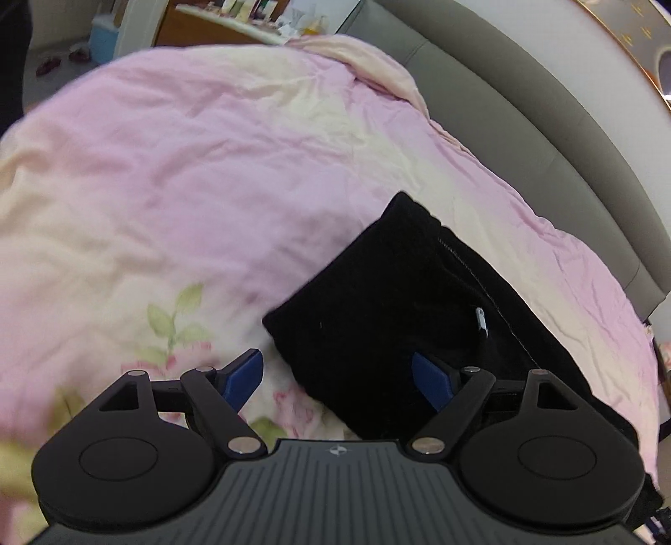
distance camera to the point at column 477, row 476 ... 4.8 cm
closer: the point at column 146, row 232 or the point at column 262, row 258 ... the point at column 146, row 232
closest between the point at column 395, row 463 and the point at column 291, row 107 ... the point at column 395, row 463
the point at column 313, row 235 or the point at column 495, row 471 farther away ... the point at column 313, row 235
